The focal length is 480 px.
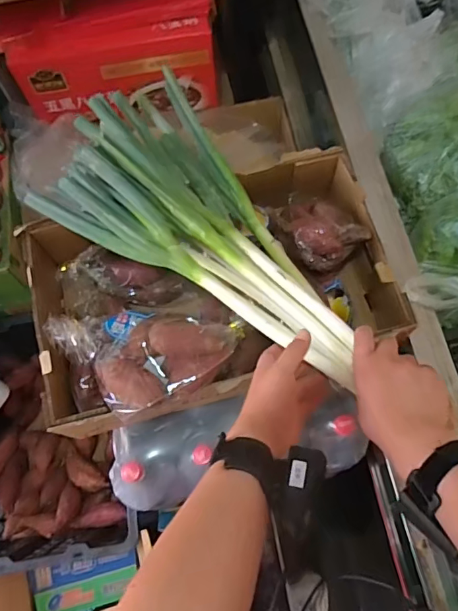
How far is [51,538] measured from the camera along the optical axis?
1.012 metres

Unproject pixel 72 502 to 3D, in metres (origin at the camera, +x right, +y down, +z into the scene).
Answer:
(-0.341, 0.428, 1.049)

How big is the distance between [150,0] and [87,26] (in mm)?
127

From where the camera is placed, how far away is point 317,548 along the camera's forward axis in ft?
4.326

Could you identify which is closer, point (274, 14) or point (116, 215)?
point (116, 215)

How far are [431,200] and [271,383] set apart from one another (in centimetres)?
52.4

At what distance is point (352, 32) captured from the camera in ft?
3.101

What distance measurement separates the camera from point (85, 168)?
0.687 m

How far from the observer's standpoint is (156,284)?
75.7 centimetres

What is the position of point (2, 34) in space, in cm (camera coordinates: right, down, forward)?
(-41.3, -49.4, 88.1)

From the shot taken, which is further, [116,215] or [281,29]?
[281,29]

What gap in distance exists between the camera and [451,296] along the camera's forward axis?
745 mm

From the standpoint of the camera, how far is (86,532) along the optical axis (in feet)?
3.455

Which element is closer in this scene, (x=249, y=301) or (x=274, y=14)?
(x=249, y=301)

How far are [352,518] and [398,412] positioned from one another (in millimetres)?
1009

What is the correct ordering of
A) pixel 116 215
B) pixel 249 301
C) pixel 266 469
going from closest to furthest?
pixel 266 469 → pixel 249 301 → pixel 116 215

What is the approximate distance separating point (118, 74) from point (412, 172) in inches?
23.56

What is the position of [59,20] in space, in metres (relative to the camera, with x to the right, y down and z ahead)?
(-0.309, -0.522, 0.883)

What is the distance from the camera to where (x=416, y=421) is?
1.475 feet

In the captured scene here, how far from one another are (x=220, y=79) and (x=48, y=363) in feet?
2.880

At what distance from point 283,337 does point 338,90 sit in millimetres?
544

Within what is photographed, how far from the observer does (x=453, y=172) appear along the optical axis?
81.2 centimetres

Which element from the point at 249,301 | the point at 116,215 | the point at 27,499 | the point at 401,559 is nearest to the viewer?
the point at 249,301
